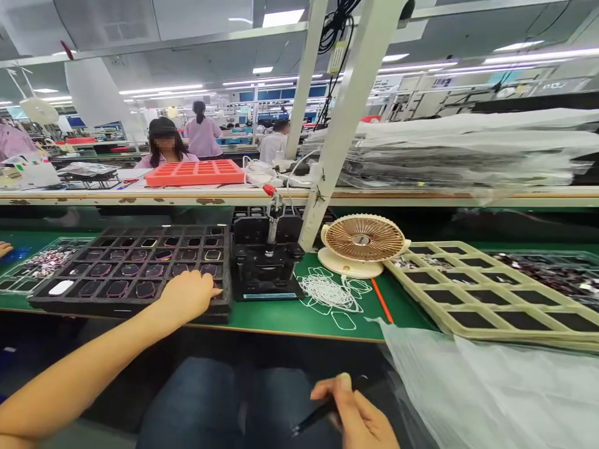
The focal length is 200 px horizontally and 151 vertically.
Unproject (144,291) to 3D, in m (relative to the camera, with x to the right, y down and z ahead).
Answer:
(-0.317, 0.195, 0.343)

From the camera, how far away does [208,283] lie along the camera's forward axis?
33.1cm

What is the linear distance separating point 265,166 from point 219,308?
61.0 cm

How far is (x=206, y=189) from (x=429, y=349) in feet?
2.09

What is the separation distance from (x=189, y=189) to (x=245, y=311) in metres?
0.45

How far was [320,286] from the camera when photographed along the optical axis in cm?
56.5

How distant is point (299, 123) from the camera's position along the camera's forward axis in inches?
30.52

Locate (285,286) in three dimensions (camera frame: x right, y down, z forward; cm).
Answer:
(-3.8, 19.7, 51.5)

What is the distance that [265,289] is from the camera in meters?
0.49

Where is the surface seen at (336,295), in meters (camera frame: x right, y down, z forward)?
(0.074, 0.218, 0.545)

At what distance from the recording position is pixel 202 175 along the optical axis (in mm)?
559

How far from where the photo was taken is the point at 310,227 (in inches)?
24.15

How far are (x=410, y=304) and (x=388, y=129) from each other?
1.626 ft

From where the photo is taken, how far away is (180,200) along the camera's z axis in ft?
1.65

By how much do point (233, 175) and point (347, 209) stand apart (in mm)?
527

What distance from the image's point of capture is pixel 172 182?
0.52 meters

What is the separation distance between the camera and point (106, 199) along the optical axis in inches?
17.15
